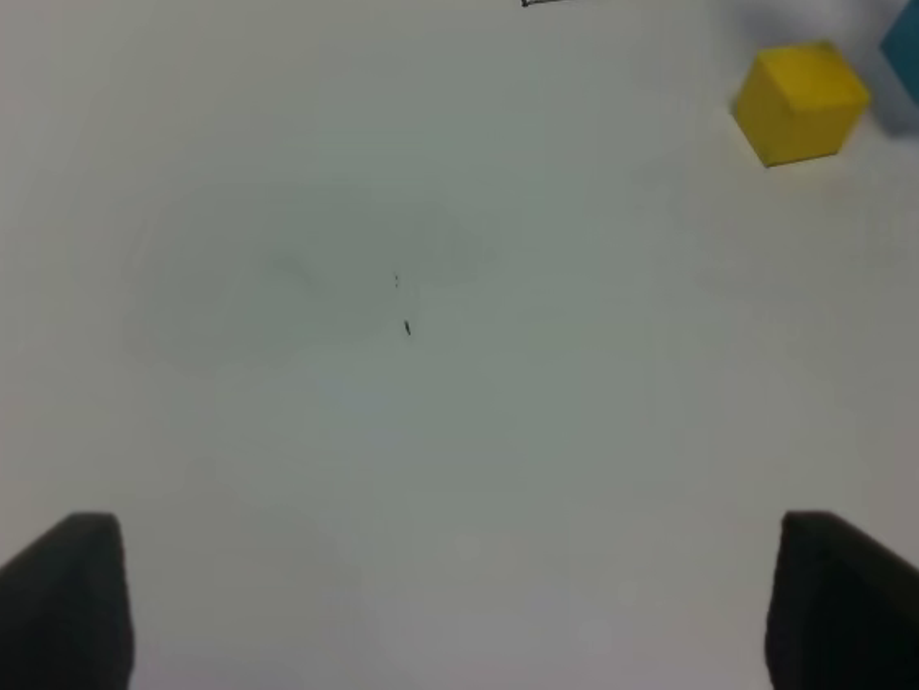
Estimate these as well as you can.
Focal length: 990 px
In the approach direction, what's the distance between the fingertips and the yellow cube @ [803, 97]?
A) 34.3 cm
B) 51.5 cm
A) 34.3 cm
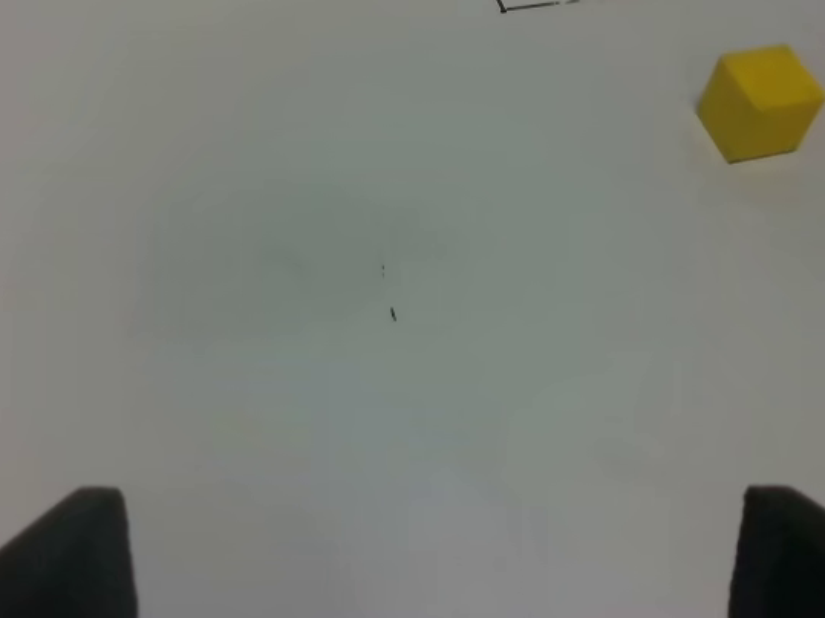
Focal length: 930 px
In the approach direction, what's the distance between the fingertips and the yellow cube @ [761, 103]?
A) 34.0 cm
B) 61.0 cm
A) 34.0 cm
